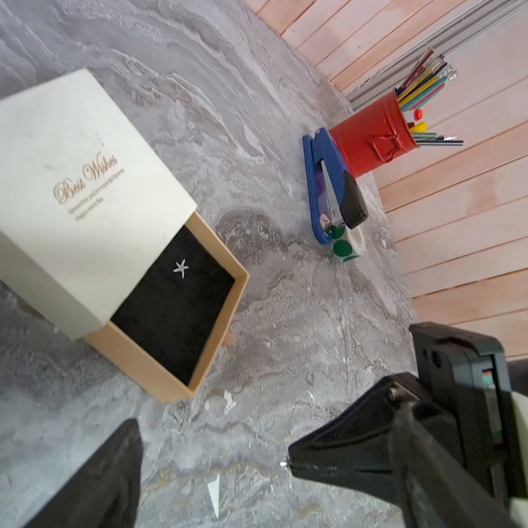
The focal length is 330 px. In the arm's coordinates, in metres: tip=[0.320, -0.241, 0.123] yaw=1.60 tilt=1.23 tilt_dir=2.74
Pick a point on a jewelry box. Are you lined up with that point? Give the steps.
Jewelry box: pixel (35, 196)
Spot straight below the gripper: (95, 442)
Offset right in the image: about -0.065 m
Offset up in the image: about 0.080 m
Image right, in the arm's axes = (cos(yaw), sin(yaw)) = (cos(1.60), sin(1.60)) = (-0.029, 1.000)
Image up, in the arm's axes = (-sin(yaw), cos(yaw)) = (-1.000, -0.029)
Move = offset right * image right + offset up * image up = -0.065 * (-0.029, 1.000) + 0.080 * (-1.000, -0.029) = (-0.078, -0.067) m
Target = tip + move = (0.320, -0.241) + (-0.078, -0.067) = (0.242, -0.308) m
Length of the move = sqrt((-0.078)^2 + (-0.067)^2) = 0.103 m
Lined up (within 0.02 m)? 0.103 >= 0.02, so no
